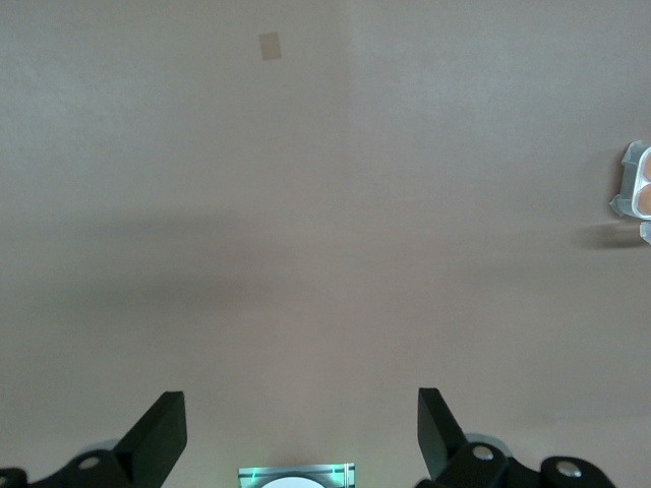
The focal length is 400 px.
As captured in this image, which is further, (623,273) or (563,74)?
(623,273)

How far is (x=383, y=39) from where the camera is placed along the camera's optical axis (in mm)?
486

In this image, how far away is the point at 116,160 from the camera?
511mm

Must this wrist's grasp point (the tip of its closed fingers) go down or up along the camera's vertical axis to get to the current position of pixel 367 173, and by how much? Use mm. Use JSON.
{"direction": "up", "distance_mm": 163}

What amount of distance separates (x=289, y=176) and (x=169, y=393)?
403mm

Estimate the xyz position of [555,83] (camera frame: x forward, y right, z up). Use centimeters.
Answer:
(50.8, 29.5, 21.4)

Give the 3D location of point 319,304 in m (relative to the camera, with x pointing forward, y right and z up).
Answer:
(0.577, -0.013, -0.082)

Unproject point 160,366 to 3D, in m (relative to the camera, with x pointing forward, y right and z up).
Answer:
(0.594, -0.255, -0.179)

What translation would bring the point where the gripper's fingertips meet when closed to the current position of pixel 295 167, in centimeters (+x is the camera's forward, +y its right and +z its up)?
(35.9, -3.4, 17.0)

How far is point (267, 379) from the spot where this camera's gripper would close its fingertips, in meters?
0.473

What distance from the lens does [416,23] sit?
483 mm

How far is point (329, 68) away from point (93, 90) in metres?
0.296

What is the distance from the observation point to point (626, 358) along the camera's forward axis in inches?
24.55

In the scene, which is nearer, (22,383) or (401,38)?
(401,38)

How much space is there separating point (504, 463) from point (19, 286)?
0.659m

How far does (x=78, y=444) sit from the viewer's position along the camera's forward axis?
626 mm

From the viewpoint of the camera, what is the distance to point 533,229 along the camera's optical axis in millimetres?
560

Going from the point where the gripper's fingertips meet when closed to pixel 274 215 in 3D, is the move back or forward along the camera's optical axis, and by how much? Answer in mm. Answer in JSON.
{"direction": "forward", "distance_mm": 375}

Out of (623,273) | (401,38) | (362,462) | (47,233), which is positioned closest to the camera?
(401,38)

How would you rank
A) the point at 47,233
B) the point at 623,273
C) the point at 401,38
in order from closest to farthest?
the point at 401,38, the point at 47,233, the point at 623,273

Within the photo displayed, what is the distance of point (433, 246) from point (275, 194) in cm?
23.4

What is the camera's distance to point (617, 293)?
59.3 cm

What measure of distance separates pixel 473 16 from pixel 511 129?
0.148m

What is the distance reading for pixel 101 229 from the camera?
21.04 inches

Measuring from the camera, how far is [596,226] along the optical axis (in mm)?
563

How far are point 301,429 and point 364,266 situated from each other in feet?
0.958

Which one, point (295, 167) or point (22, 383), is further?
point (22, 383)
